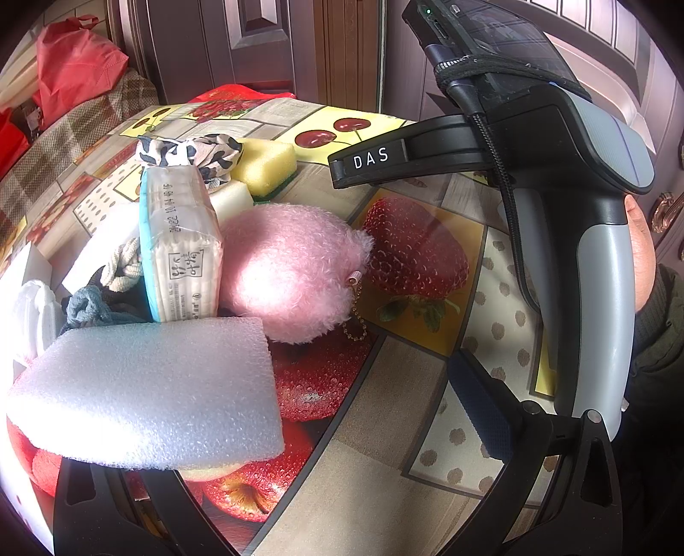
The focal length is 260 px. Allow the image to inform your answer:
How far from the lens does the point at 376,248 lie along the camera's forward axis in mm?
146

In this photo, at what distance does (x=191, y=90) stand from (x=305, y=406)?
2.859 ft

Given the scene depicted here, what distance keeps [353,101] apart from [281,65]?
0.30 metres

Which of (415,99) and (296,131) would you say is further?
(415,99)

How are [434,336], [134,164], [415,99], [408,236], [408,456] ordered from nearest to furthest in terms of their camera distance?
[408,456] < [434,336] < [408,236] < [134,164] < [415,99]

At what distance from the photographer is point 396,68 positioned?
37.5 cm

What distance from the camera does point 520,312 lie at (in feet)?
0.42

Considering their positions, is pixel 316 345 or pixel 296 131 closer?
pixel 316 345

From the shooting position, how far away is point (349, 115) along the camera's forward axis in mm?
269

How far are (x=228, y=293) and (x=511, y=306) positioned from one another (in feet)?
0.49

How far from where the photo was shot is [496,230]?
0.17 m

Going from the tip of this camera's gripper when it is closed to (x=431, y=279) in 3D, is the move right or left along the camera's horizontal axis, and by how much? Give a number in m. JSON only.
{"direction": "right", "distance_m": 0.051}

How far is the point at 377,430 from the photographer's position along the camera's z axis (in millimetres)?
104

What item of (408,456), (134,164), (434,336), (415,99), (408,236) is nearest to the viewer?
(408,456)

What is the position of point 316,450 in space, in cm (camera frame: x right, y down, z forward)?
(-1.0, 7.5, 9.9)

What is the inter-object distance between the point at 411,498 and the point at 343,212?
172 mm

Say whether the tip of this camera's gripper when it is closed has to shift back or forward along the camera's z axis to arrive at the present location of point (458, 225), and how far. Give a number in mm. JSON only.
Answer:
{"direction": "forward", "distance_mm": 36}

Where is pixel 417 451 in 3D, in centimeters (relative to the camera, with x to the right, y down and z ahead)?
(3.5, 7.7, 9.7)

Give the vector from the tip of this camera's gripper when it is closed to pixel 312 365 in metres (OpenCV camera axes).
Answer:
(-0.012, 0.007, -0.008)

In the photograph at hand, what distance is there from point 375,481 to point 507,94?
0.16 meters

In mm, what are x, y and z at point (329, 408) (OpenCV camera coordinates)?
(-4, 59, 111)

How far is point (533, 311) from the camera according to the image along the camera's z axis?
0.419 feet

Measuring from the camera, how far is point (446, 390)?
11.2 cm

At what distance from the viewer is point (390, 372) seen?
0.391ft

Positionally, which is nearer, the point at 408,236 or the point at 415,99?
the point at 408,236

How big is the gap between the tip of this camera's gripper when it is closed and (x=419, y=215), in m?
0.10

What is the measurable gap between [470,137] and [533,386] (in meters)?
0.12
